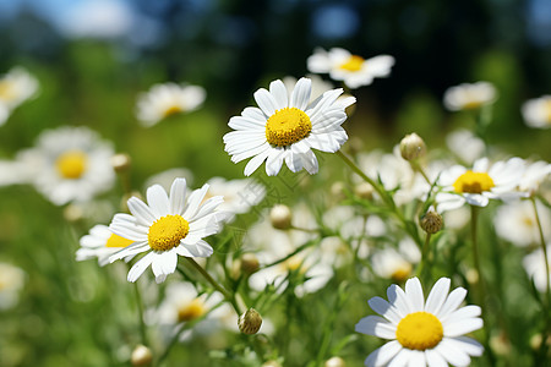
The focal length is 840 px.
Depth of the daisy flower @ (287, 129) from the viewer? Use inches. Round it. Leave out the unit. 9
Could you figure out which of the white daisy petal @ (376, 327) and point (341, 58) is farther away? point (341, 58)
Guess how far the yellow pollen disc @ (419, 330) is from the lens. Use inches. Round it. Leave out the unit. 8
